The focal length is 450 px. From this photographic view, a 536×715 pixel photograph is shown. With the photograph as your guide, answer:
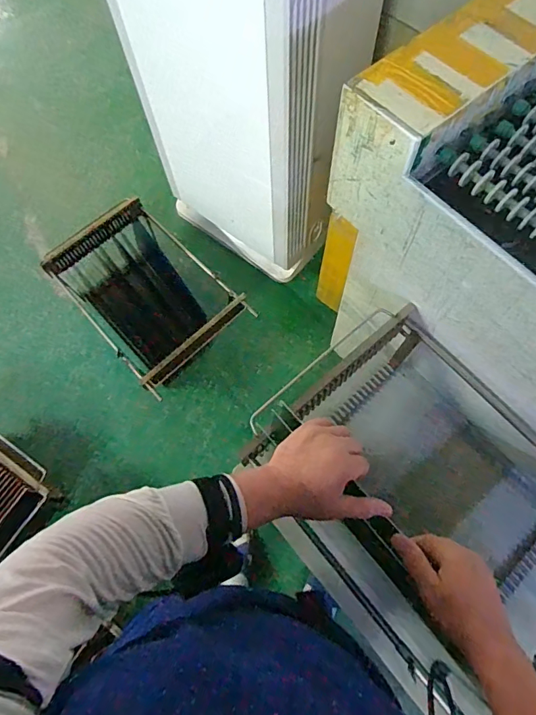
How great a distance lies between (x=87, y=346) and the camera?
1690mm

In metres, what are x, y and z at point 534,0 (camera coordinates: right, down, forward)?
(0.421, -0.563, 0.645)

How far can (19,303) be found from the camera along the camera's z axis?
175.6 cm

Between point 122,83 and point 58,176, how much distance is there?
56.8 cm

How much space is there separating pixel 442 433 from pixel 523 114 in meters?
0.65

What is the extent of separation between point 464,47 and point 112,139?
5.766ft

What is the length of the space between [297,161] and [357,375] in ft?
1.87

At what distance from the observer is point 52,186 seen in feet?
6.27

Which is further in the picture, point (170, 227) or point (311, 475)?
point (170, 227)

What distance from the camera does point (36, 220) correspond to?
184.2 cm

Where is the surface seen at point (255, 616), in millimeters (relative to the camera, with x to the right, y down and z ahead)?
(-11, 245, 468)

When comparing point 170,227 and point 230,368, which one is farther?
point 170,227

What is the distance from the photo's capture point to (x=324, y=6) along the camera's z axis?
0.80 metres

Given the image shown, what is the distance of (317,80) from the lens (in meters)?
0.95

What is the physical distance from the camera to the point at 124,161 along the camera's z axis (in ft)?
6.37

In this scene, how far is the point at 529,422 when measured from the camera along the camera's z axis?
0.82 meters

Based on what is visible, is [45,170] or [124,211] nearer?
[124,211]

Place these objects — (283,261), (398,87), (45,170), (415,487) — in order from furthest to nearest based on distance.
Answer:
(45,170) → (283,261) → (415,487) → (398,87)

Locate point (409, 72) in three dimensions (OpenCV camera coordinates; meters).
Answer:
(0.203, -0.409, 0.604)

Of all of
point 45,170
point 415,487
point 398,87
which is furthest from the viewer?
point 45,170

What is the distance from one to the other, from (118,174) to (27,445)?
3.819 ft

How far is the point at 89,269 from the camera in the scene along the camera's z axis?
1.67m

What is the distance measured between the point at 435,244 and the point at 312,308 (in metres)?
1.04
